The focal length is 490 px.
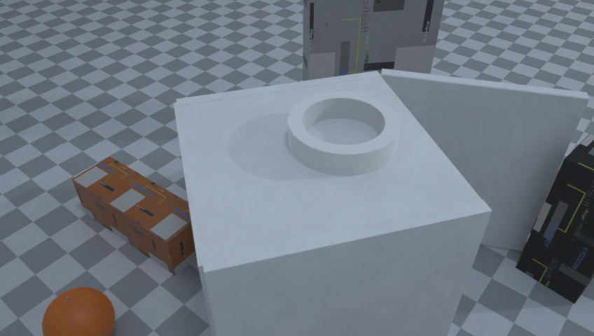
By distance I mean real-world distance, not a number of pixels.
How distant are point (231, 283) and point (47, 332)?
292mm

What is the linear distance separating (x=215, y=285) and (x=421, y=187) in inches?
7.38

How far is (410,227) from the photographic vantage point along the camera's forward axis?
37.6 cm

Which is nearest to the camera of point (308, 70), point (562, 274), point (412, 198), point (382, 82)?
point (412, 198)

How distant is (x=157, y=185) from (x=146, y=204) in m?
0.038

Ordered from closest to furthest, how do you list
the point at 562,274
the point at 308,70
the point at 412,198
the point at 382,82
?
the point at 412,198
the point at 382,82
the point at 562,274
the point at 308,70

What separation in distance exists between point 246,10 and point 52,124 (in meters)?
0.633

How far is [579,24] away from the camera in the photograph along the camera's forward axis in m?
1.264

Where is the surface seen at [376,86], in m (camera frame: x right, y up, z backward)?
(0.088, 0.090, -0.540)

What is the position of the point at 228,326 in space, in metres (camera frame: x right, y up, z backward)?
(-0.056, -0.128, -0.393)

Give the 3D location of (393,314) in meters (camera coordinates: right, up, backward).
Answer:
(0.089, -0.136, -0.451)

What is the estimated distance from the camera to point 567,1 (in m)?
1.384

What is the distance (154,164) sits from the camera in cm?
82.9

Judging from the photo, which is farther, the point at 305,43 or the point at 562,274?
the point at 305,43

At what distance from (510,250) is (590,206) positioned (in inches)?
6.36

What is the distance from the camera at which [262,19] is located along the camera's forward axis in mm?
1293

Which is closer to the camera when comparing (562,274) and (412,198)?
(412,198)

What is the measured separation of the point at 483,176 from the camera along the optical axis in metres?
0.616

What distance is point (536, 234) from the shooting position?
61.1 centimetres

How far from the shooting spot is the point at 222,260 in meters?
0.352

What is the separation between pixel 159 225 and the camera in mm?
626

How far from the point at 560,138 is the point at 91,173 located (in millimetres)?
617
